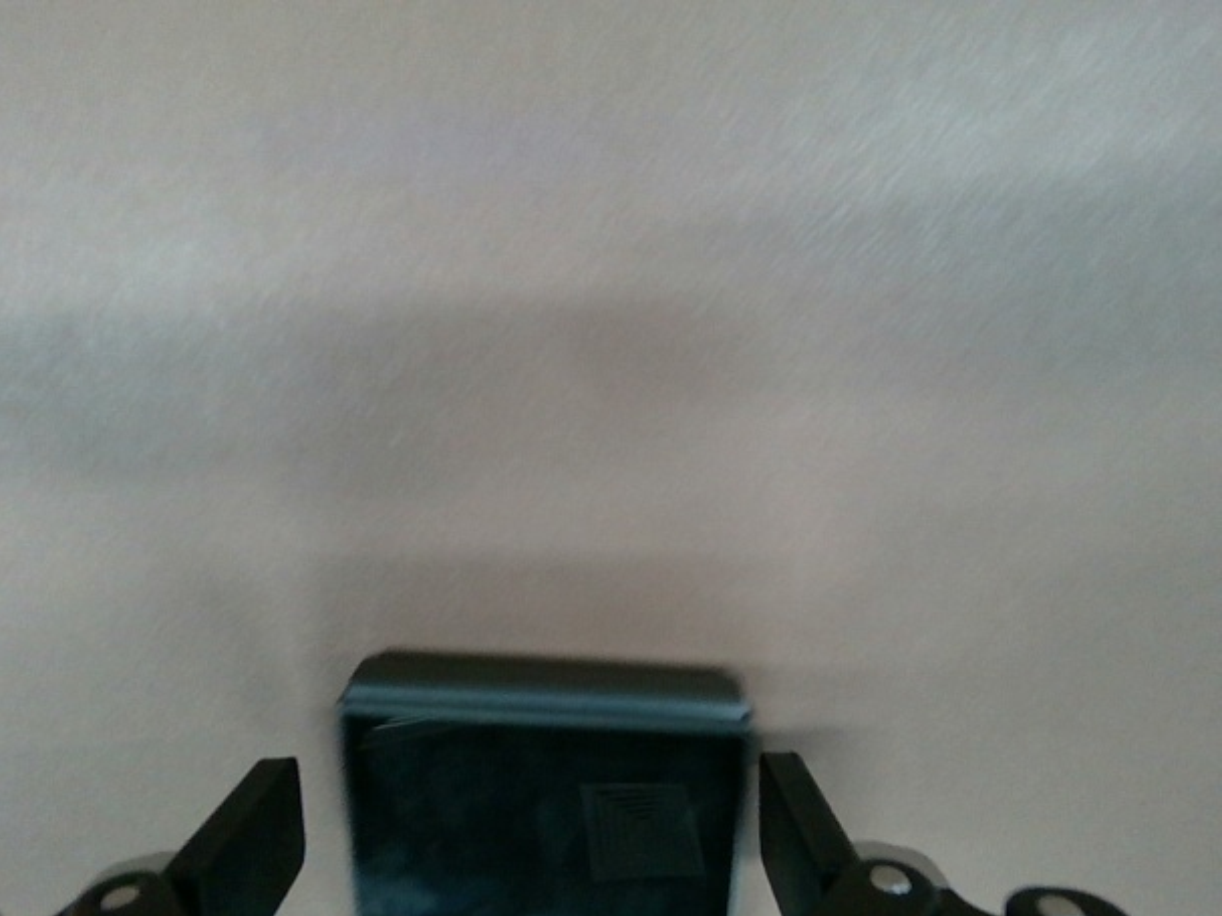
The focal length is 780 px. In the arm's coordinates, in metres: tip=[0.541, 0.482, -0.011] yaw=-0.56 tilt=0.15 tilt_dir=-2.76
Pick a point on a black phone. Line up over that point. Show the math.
Black phone: at (548, 826)
Going straight down, the gripper lands at: (531, 769)
Error right in the image ≈ 0.007 m
Error up in the image ≈ 0.006 m, ignoring height (the point only appears below the landing spot because of the viewpoint)
Image right, in the arm's axes = (cos(yaw), sin(yaw)) = (cos(-0.56), sin(-0.56)) = (0.847, -0.531)
Image up, in the arm's axes = (-sin(yaw), cos(yaw)) = (0.531, 0.847)
Move = error right × image right + error up × image up = 0.007 × (0.847, -0.531) + 0.006 × (0.531, 0.847) = (0.009, 0.001) m
New position = tip + move = (0.541, 0.482) + (0.009, 0.001) = (0.550, 0.483) m
Length of the move = √(0.009² + 0.001²) = 0.009 m
Already lined up (within 0.02 m)? 0.009 < 0.02, so yes
